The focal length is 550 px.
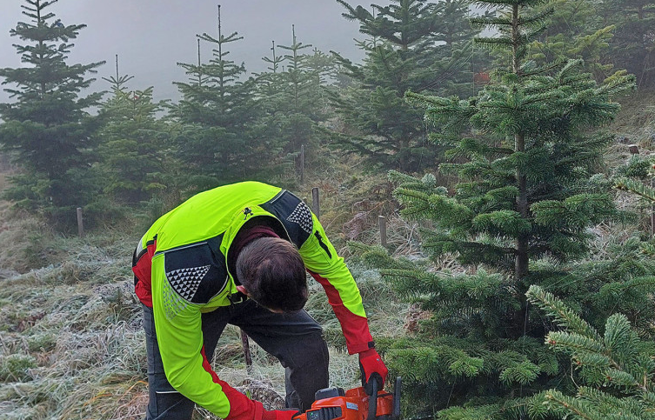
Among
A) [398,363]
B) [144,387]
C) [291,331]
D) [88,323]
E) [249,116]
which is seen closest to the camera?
[398,363]

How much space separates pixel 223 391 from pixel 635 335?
1770 mm

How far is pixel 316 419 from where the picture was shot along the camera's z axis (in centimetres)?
263

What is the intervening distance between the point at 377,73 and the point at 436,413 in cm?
719

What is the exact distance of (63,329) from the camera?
6.02 metres

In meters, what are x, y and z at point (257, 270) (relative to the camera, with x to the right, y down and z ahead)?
(-0.28, 0.24, 2.21)

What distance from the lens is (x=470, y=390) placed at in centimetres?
285

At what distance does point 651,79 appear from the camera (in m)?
11.9

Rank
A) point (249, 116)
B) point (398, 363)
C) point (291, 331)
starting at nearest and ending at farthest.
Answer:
1. point (398, 363)
2. point (291, 331)
3. point (249, 116)

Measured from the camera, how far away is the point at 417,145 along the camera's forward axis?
8884 mm

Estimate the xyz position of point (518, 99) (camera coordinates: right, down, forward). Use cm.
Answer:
(95, -55, 262)

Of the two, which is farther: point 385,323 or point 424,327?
point 385,323

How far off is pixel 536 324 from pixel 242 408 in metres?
1.63

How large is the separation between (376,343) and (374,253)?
508mm

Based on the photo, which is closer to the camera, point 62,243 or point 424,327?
point 424,327

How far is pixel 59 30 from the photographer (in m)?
12.8

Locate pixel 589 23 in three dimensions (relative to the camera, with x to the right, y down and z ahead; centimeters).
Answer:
(540, -386, 1080)

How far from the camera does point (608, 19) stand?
1167 centimetres

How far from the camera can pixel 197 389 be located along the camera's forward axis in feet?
8.21

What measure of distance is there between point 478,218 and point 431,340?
73 cm

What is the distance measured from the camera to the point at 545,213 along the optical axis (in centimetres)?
259

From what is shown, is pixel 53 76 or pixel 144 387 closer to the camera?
pixel 144 387

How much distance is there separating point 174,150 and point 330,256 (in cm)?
965
